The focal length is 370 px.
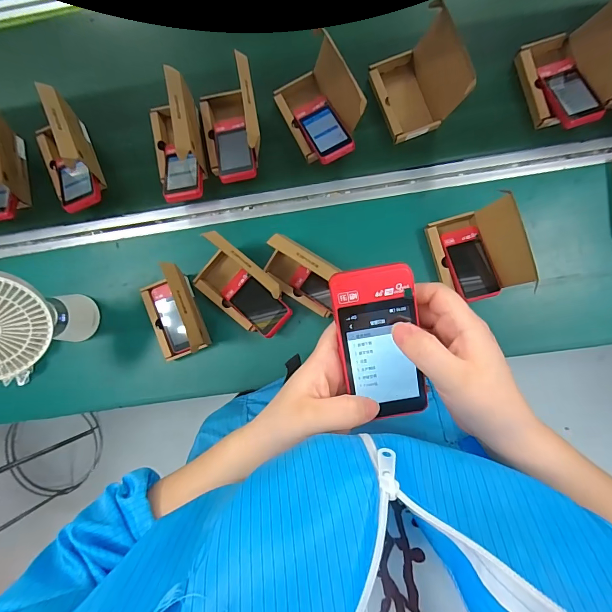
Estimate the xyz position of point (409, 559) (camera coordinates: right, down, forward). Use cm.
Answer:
(5.8, 14.2, 20.9)

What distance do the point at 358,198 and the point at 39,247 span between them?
0.605 meters

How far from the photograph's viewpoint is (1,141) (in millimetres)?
638

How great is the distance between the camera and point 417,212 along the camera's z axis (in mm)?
676

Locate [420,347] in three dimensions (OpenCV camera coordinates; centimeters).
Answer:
(7.8, 2.8, 25.4)

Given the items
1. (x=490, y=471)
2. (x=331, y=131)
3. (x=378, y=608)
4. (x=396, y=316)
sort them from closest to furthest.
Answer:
(x=378, y=608), (x=490, y=471), (x=396, y=316), (x=331, y=131)

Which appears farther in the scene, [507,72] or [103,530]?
[507,72]

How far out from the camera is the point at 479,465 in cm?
24.3

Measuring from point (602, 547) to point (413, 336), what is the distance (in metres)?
0.148

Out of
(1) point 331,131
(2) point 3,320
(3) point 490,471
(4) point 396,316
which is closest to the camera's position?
(3) point 490,471

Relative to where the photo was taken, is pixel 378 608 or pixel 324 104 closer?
pixel 378 608

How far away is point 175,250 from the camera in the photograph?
679 millimetres

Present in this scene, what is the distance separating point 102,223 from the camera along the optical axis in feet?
2.306

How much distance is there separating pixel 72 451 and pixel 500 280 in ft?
5.450

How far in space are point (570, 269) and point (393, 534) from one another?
61.0cm

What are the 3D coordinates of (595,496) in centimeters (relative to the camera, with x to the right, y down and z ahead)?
(21.3, 14.0, 27.5)

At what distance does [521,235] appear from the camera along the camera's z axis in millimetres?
537

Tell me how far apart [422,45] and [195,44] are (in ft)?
1.752

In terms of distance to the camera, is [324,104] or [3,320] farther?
[324,104]

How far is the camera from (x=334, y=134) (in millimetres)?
654

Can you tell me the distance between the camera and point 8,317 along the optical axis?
481 millimetres

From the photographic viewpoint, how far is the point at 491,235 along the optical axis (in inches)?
23.62

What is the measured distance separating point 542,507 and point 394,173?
59.8cm
